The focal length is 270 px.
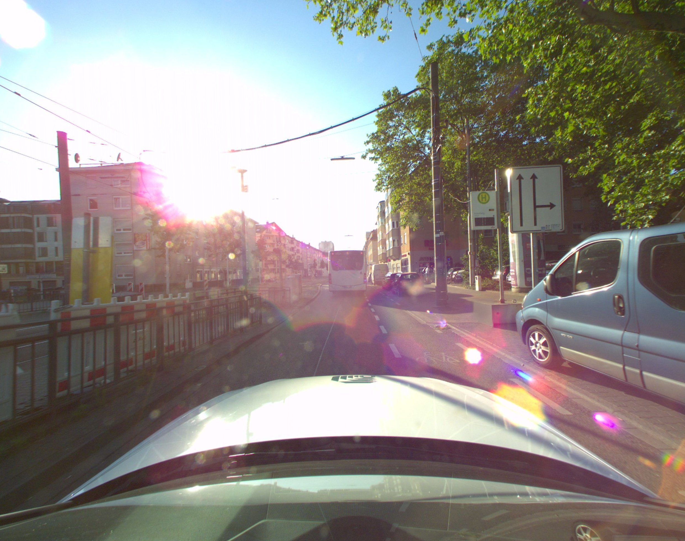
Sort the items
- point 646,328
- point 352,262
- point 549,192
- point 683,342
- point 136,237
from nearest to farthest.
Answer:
1. point 683,342
2. point 646,328
3. point 549,192
4. point 352,262
5. point 136,237

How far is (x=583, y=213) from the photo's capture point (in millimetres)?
30828

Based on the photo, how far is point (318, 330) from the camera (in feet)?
23.9

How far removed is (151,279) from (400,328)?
34.7m

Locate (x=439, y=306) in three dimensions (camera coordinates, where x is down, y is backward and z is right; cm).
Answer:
(146, -1080, 395)

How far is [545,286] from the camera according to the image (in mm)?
3729

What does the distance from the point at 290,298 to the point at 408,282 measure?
776cm

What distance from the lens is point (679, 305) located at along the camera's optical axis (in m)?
2.26

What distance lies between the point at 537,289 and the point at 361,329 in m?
4.26

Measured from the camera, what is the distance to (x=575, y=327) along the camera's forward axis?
339 cm

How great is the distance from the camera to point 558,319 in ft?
12.0

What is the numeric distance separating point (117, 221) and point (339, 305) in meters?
34.0

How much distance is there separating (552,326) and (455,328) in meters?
3.44

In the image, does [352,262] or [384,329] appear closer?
[384,329]

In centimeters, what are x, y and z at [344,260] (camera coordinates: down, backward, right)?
(-65, -1748, 17)

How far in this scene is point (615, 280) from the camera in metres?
2.79

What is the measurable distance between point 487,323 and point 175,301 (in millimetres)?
7145

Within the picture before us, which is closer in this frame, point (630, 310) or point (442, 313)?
point (630, 310)

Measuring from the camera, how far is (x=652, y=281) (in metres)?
2.48

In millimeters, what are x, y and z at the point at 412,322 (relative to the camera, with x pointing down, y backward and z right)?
(1553, -7962, 2087)

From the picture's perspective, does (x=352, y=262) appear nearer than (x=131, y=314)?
No

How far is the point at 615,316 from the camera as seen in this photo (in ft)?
9.24

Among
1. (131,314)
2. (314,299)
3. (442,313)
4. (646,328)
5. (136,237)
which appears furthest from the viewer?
(136,237)
